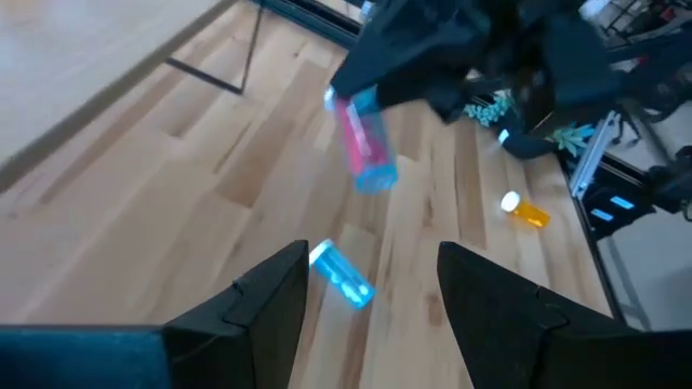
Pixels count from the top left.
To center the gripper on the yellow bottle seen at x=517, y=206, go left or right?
Aligning the TCP with the yellow bottle seen at x=517, y=206 requires a shift to the right.

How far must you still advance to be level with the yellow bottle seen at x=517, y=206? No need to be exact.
Depth-wise, along the approach, the yellow bottle seen at x=517, y=206 lies in front of the fingers by 34 centimeters.

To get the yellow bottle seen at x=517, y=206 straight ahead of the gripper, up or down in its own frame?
For pointing at the yellow bottle seen at x=517, y=206, the required vertical shift in the end effector's frame is down.

